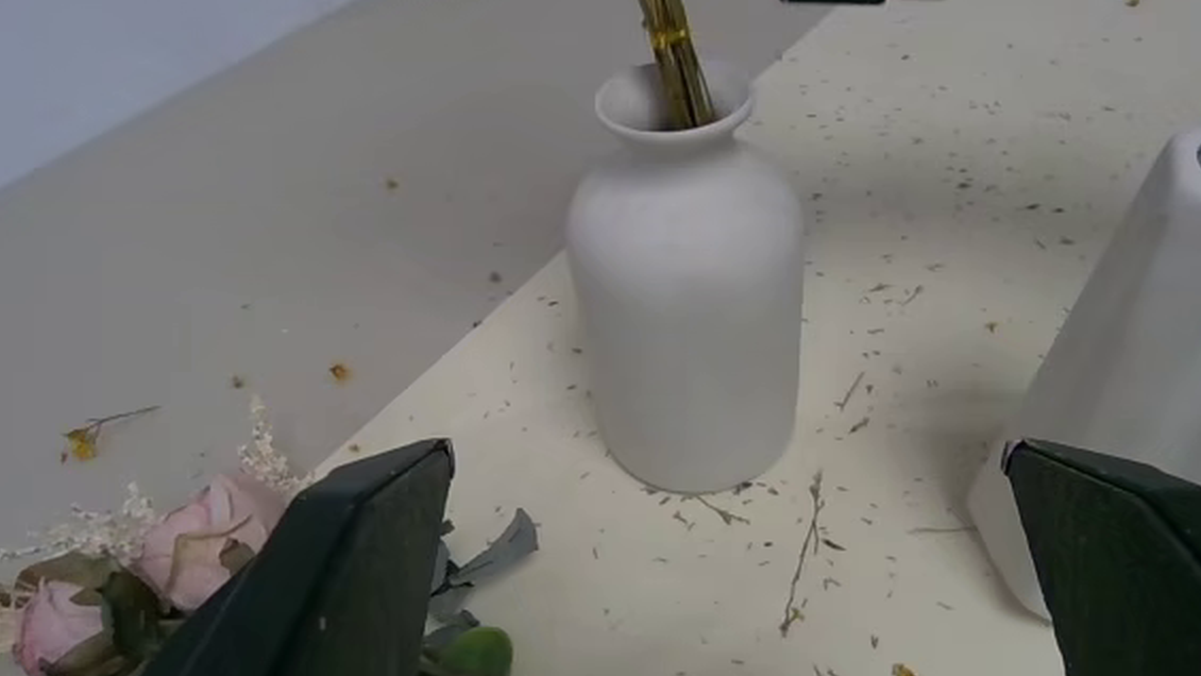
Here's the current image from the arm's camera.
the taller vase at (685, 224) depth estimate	22.9 cm
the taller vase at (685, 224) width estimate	7.0 cm
